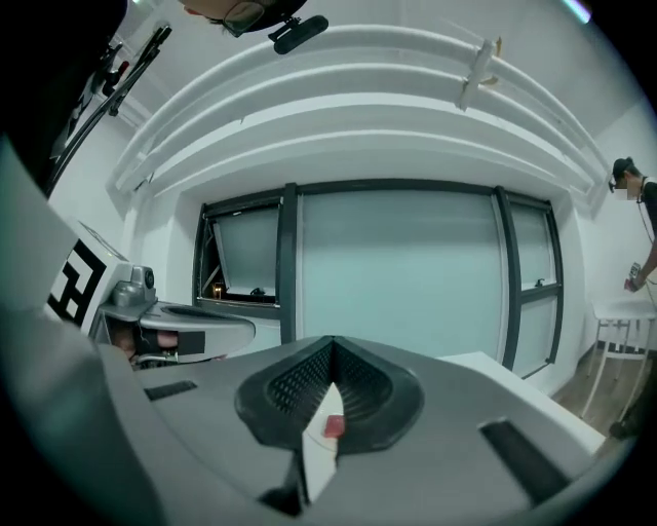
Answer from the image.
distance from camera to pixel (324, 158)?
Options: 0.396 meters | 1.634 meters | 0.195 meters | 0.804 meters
0.804 meters
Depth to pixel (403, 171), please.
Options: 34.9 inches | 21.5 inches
34.9 inches
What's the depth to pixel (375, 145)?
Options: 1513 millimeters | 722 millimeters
722 millimeters
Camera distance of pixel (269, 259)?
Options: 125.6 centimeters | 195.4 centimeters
125.6 centimeters
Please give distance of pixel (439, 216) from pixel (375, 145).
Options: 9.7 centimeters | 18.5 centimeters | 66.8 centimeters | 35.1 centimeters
66.8 centimeters
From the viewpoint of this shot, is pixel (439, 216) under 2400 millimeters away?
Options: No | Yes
Yes
